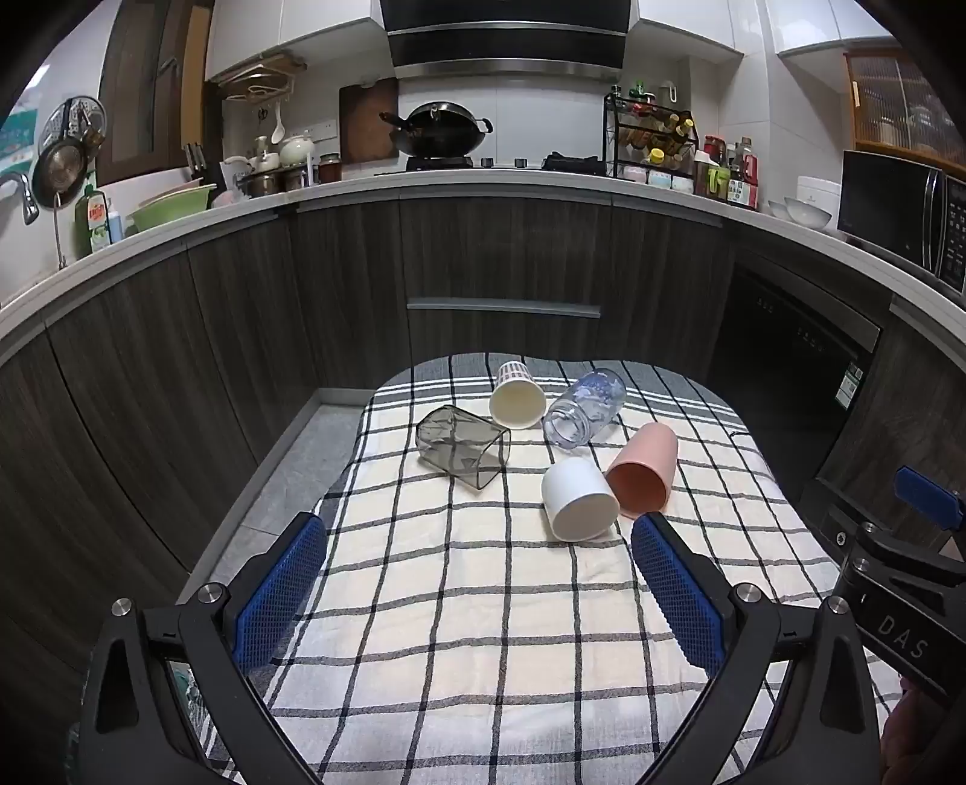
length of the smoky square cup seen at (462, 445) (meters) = 0.11
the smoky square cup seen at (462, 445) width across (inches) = 3
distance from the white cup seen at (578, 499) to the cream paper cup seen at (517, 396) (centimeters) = 20
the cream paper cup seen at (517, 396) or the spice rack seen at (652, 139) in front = cream paper cup
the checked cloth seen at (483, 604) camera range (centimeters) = 30
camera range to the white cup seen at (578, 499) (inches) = 13
